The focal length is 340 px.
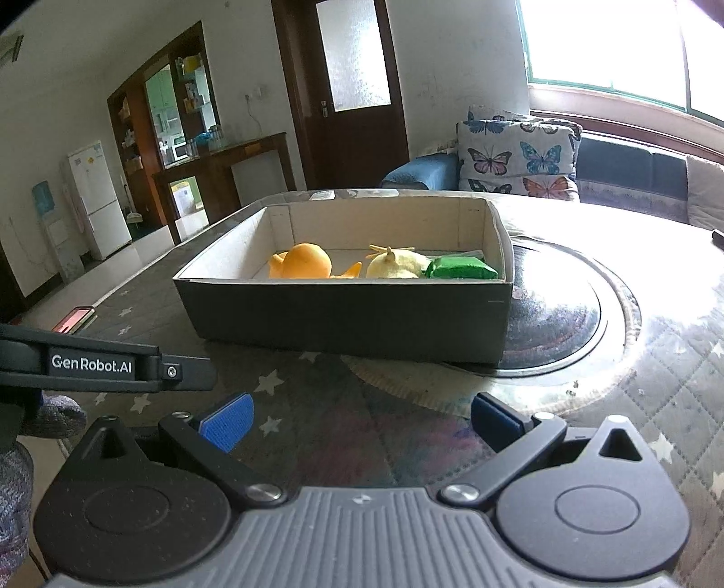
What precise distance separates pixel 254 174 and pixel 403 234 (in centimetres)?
268.4

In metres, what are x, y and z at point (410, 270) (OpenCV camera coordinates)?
(0.039, -0.034, 0.265)

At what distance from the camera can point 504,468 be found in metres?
0.063

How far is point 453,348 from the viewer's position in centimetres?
23.8

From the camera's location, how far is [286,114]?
86.82 inches

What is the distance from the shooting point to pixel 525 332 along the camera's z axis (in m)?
0.266

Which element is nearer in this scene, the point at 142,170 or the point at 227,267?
the point at 227,267

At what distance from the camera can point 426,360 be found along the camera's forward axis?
0.251 meters

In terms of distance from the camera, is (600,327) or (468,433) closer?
(468,433)

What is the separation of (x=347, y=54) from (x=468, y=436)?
2.748 metres

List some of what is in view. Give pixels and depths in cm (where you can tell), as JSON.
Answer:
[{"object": "phone", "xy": [75, 319], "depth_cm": 41.2}, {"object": "round dark glass hotplate", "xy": [561, 316]}]

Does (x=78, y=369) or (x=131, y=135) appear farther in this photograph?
(x=131, y=135)

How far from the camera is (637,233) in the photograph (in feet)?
1.257

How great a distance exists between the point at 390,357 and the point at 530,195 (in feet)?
4.821

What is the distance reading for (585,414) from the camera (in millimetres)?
182

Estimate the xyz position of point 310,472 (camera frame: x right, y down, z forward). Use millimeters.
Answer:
(-31, 96, 186)

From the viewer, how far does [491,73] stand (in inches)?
57.60

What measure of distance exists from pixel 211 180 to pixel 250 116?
70.3 centimetres
